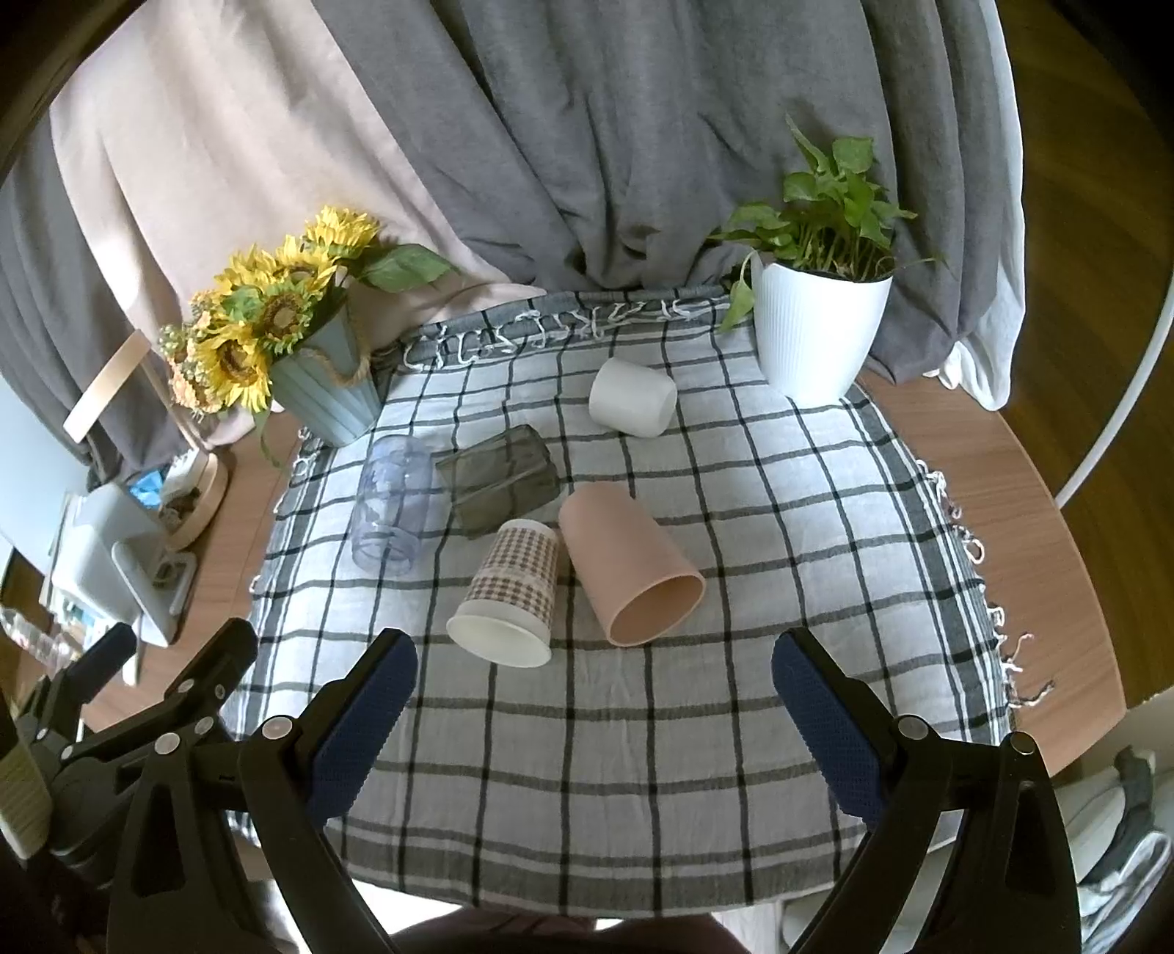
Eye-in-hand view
- will need to grip the paper cup near x=503, y=617, how wide is it
Answer in meters. Leave out the unit.
= 0.058
- Tell me how far into the scene the checked cloth near x=650, y=780 sits, measured from the camera. Answer in meters. Leave out the unit.
= 0.252
- Give the true size of the paper cup near x=503, y=617 along its longest axis. Answer in meters. Leave out the unit.
= 0.107
- Estimate, in the real 3D scene, the distance from the checked cloth near x=650, y=780 to the white planter near x=817, y=326. Answer in meters. Leave out the unit.
= 0.382
